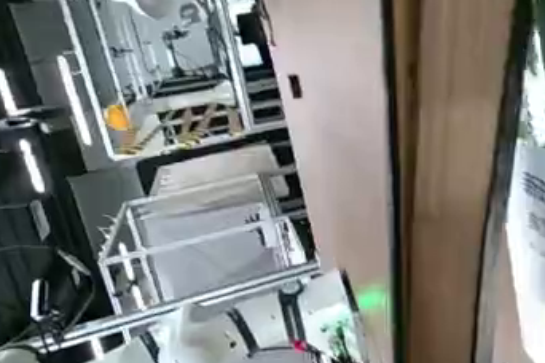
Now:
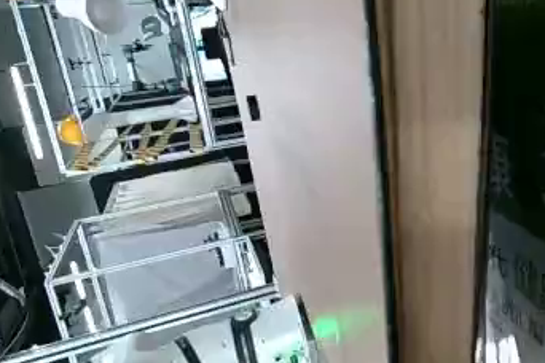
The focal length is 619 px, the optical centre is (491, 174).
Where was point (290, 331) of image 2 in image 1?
[335, 304]
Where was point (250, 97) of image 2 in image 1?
[292, 77]
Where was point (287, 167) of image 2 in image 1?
[330, 143]
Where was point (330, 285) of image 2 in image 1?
[376, 256]
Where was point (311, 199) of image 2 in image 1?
[356, 172]
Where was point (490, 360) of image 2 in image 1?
out of view
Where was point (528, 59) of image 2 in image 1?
out of view
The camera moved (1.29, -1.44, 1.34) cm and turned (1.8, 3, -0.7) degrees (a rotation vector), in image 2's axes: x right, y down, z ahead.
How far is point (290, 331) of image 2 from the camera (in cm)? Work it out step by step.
Match in image 1: (335, 304)
Lens distortion: small
Without the rotation = (335, 304) rotated by (-1.8, -3, 0.7) degrees = (297, 324)
Parallax in x = 297 - 290 = 7 px, too small to triangulate
Depth: about 129.0 cm
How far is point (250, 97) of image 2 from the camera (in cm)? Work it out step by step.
Match in image 1: (292, 77)
Lens distortion: small
Without the rotation = (292, 77) rotated by (-1.8, -3, 0.7) degrees = (258, 93)
Parallax in x = 258 - 250 = 8 px, too small to triangulate
Depth: about 135.3 cm
